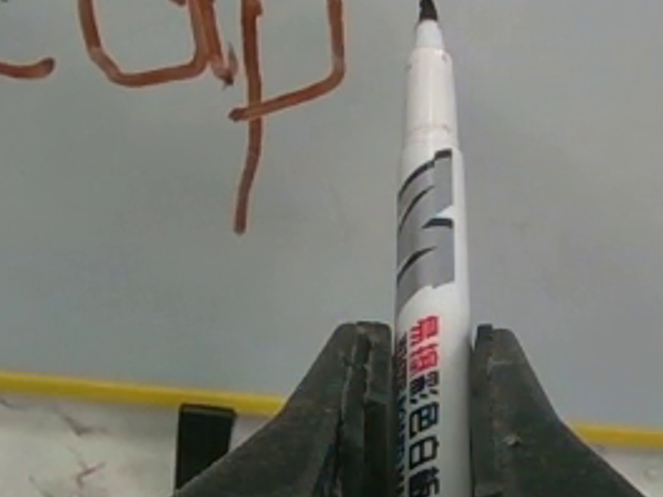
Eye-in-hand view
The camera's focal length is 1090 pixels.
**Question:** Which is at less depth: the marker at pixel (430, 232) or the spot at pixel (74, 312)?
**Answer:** marker at pixel (430, 232)

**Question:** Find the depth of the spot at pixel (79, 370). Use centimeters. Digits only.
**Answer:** 27.5

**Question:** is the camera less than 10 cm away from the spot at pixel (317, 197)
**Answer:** no

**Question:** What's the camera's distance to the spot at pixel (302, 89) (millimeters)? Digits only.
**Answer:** 228

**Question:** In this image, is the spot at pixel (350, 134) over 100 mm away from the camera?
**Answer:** yes

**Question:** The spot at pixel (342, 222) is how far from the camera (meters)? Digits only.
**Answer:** 0.246

